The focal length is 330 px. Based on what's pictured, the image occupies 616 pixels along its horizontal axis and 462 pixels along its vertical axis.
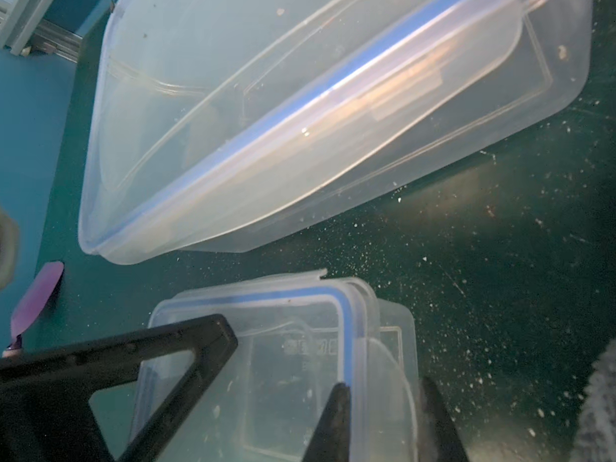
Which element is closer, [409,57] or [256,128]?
[409,57]

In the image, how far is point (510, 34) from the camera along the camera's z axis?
2.51 inches

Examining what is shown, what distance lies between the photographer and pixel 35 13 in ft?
1.880

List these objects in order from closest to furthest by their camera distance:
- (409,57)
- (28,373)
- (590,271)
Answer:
(409,57)
(590,271)
(28,373)

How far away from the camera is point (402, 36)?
7.2cm

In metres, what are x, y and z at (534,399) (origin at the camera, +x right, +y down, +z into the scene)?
(0.082, 0.057, 0.110)

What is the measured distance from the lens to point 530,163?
0.395 feet

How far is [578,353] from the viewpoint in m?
0.102

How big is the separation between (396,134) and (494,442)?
0.368 feet

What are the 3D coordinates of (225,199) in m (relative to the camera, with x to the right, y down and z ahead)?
(-0.027, -0.011, 0.124)

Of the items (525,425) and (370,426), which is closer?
(370,426)

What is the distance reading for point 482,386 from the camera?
0.404ft

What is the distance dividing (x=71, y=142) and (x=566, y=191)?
27.25 inches

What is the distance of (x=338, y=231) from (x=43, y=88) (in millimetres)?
687

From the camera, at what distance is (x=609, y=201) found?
3.95 inches

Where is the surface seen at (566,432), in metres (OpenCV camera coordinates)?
(0.088, 0.064, 0.102)

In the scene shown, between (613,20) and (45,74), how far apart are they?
0.799 metres

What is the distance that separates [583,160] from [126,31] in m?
0.242

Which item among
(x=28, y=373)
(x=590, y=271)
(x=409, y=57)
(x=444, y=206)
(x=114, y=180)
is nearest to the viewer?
(x=409, y=57)

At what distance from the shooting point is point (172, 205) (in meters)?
0.133

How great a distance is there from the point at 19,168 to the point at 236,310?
628 millimetres

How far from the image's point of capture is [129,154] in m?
0.199
